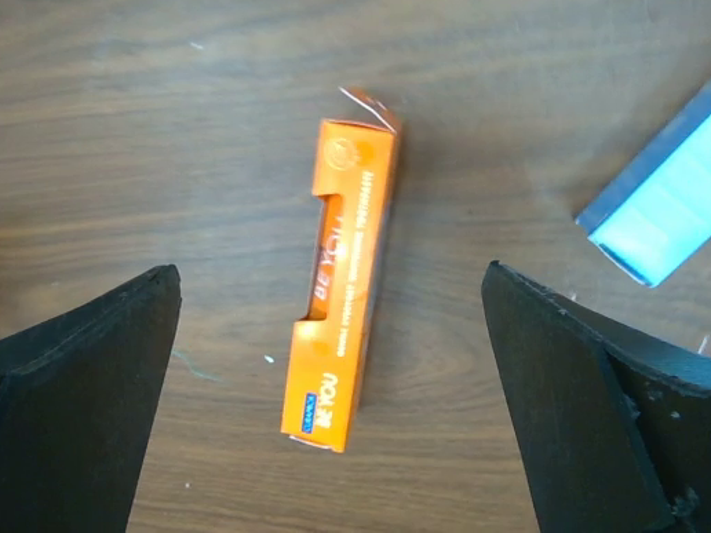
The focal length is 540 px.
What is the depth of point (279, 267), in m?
0.294
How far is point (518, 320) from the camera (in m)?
0.119
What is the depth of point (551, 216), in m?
0.251
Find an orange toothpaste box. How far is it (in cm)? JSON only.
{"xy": [356, 161], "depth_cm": 23.1}
